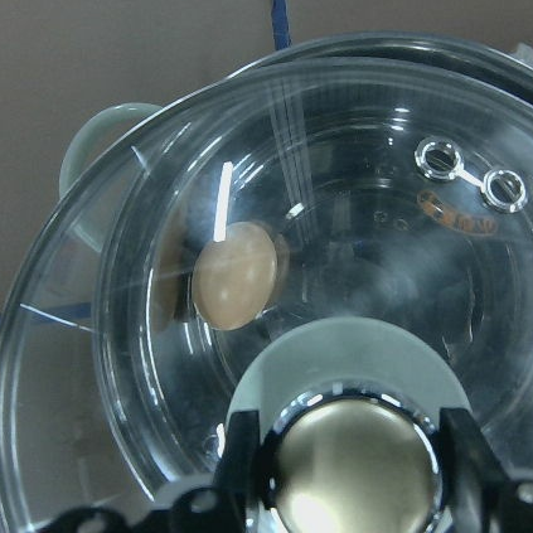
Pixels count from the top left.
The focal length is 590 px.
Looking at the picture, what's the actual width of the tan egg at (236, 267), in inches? About 1.7 in.
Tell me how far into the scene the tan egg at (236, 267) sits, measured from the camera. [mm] Approximately 260 mm.
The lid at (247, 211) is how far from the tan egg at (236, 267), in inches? Roughly 1.1 in in a straight line.
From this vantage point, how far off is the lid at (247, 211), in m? That's 0.246 m.
